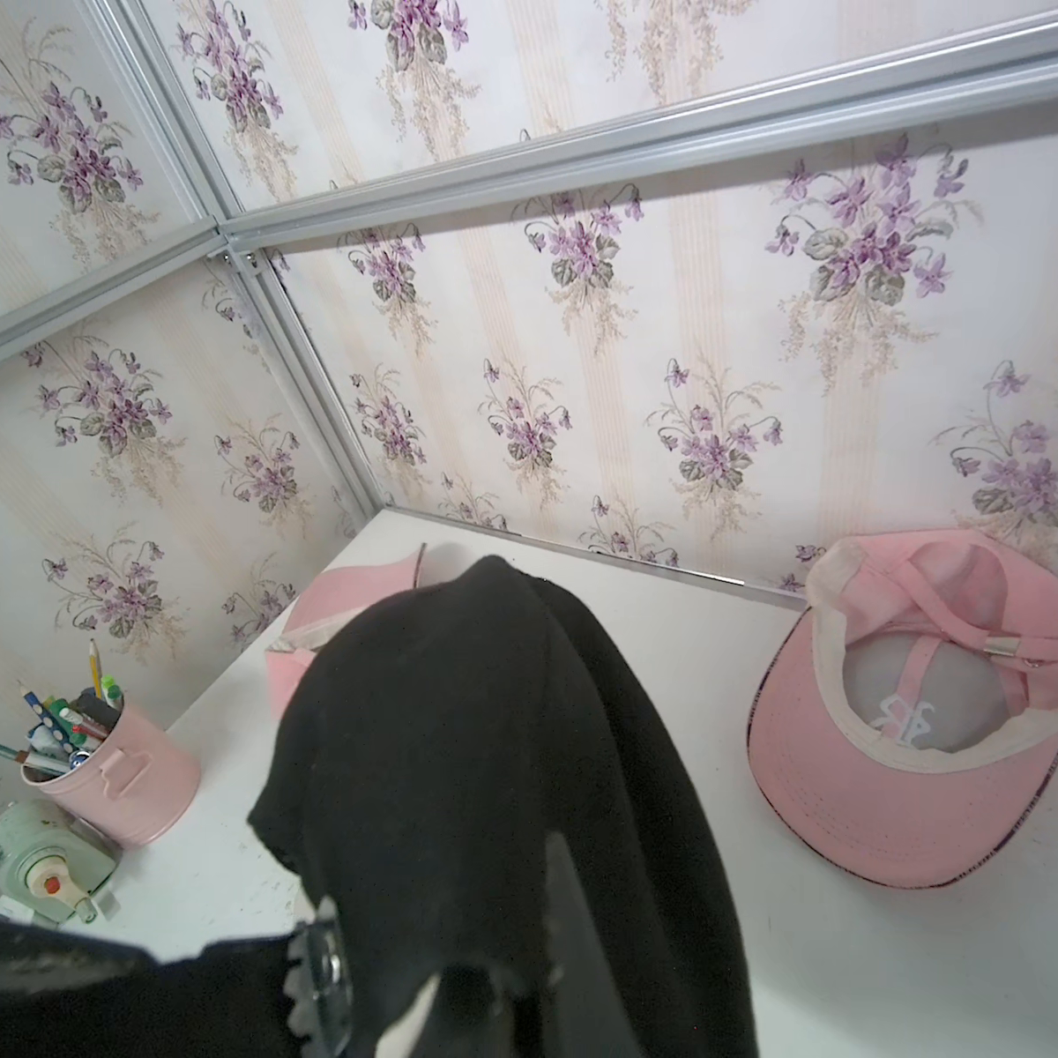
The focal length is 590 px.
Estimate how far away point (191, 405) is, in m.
0.717
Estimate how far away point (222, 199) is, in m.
0.679
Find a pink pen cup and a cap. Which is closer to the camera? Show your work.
Pink pen cup: pixel (131, 787), depth ≈ 54.1 cm
Cap: pixel (942, 666), depth ≈ 45.4 cm
Comparison: 45.4 < 54.1
Closer to the camera: cap
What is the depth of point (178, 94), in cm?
62.5
